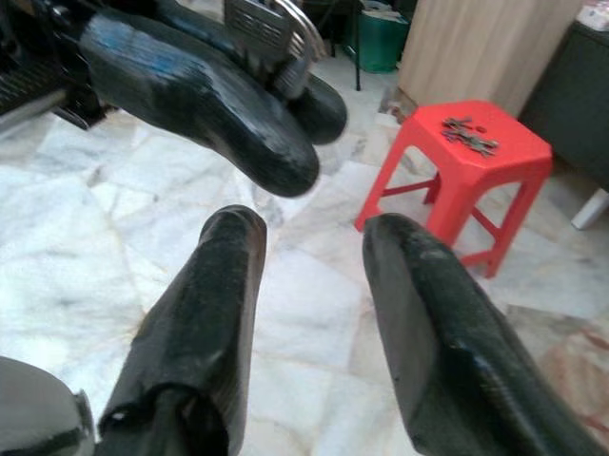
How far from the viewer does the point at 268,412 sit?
82.6 centimetres

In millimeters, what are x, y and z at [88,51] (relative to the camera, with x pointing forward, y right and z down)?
(113, -64, -50)

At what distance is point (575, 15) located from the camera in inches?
45.47

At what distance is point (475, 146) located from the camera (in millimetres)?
852

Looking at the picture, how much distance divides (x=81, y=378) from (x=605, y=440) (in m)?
1.003

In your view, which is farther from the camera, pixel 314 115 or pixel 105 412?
pixel 314 115

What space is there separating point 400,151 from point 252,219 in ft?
3.170

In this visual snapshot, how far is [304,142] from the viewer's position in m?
0.112

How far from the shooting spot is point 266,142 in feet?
0.344

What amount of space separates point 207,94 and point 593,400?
77.1cm

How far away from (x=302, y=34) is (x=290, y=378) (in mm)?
882

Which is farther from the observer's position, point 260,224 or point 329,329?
point 329,329

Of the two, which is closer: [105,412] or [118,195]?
[105,412]

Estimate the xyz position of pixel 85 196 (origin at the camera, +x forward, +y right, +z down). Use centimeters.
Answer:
(123.2, -71.5, -7.9)

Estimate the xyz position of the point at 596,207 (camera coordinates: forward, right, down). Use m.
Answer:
(1.270, 0.972, -0.042)

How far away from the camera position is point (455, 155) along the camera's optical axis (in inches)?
32.47

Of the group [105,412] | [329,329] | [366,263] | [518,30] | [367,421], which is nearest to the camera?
[105,412]

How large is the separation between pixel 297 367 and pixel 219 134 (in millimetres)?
872

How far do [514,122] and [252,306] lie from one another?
105.7cm

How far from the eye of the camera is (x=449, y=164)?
0.839 metres

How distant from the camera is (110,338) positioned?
0.912 meters

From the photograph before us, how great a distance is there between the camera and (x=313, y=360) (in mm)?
912

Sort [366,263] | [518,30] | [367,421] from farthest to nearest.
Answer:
[518,30], [367,421], [366,263]
